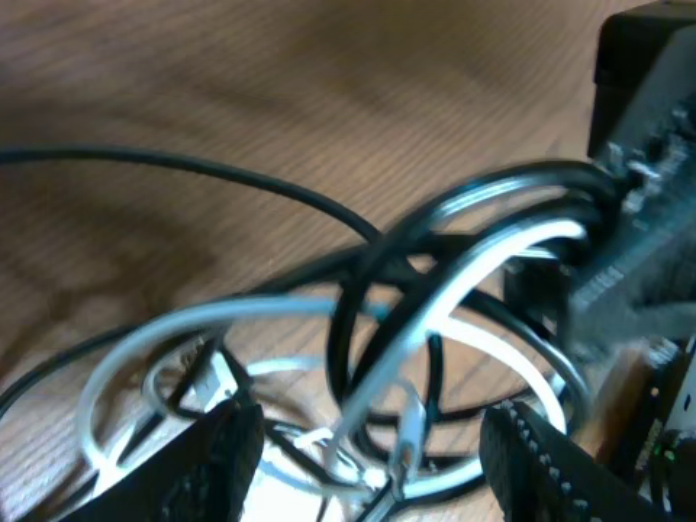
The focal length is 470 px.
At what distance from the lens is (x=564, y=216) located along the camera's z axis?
84mm

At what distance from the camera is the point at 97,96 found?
180mm

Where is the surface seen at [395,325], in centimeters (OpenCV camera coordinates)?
(0.9, 1.2, 8.8)

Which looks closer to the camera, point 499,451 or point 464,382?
point 499,451

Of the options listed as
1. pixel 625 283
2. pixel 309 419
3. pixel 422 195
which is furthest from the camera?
pixel 422 195

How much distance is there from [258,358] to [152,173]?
0.282 ft

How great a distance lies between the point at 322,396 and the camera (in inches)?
8.51

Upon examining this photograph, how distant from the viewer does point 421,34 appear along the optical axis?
27.3cm

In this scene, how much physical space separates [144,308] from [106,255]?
23 millimetres

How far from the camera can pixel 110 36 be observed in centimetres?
18.4

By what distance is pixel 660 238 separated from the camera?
0.259ft

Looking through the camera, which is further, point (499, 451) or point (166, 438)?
point (166, 438)

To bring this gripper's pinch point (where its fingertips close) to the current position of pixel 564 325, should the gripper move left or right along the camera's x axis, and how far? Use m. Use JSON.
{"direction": "right", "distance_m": 0.035}

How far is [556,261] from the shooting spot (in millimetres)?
87

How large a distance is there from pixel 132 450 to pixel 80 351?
40mm

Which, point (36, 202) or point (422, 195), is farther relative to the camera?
point (422, 195)

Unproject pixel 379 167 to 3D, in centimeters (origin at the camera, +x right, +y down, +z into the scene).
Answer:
(1.7, -4.9, 24.7)

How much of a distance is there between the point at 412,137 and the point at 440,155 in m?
0.022

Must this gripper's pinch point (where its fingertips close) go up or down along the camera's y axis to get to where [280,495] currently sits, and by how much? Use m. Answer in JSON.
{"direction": "down", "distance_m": 0.066}

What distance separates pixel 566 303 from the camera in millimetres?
83

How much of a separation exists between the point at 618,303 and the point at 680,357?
0.359m

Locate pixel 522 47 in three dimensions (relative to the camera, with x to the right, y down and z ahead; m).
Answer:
(0.124, -0.152, 0.327)

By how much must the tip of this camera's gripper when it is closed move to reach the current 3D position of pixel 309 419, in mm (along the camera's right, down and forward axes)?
(-21, 37, 117)

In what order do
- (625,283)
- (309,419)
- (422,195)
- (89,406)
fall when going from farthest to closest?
(422,195), (309,419), (89,406), (625,283)

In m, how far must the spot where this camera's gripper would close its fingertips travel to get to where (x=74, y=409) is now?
0.122

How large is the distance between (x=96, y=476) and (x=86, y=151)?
0.115 m

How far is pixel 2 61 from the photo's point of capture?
0.542ft
